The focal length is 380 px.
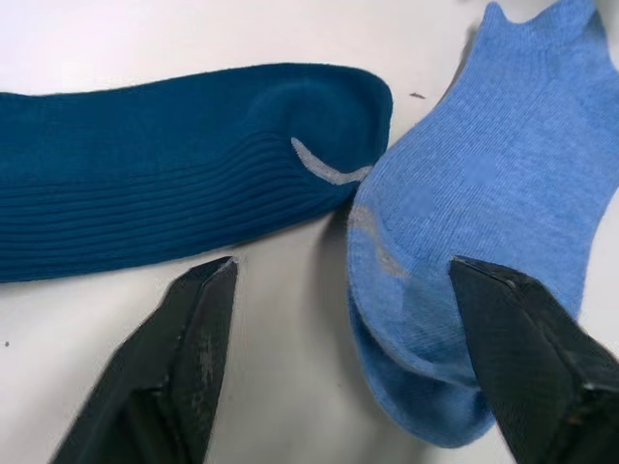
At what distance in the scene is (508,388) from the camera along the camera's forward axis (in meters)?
0.07

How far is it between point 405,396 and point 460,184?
84 mm

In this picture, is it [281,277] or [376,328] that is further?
[281,277]

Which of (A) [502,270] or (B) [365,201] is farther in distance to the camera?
(B) [365,201]

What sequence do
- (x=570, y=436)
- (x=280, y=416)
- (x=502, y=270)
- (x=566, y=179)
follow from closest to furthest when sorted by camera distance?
(x=570, y=436), (x=502, y=270), (x=280, y=416), (x=566, y=179)

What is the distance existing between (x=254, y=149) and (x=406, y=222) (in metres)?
0.06

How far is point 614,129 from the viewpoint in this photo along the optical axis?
0.17 meters

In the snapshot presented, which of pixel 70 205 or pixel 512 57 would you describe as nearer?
pixel 70 205

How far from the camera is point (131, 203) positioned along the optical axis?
0.12 metres

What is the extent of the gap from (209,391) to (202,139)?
93mm

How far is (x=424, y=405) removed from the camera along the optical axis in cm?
9.0

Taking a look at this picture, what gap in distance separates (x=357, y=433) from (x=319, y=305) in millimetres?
39

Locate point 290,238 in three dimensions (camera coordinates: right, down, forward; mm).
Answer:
(-6, 3, 134)

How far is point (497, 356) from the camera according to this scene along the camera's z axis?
73 mm

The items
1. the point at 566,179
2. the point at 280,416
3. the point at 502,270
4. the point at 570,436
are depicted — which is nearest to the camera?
the point at 570,436

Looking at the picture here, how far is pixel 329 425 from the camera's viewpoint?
107mm

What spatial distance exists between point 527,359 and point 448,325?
0.120ft

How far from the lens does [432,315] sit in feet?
0.34

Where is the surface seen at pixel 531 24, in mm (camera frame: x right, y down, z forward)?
(116, -107, 194)

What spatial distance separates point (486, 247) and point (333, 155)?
0.206ft

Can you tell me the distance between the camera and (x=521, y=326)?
6.6 cm

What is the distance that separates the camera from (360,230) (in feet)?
0.34

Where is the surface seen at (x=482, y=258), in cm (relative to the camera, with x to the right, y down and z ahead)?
(5.8, 0.9, 12.6)
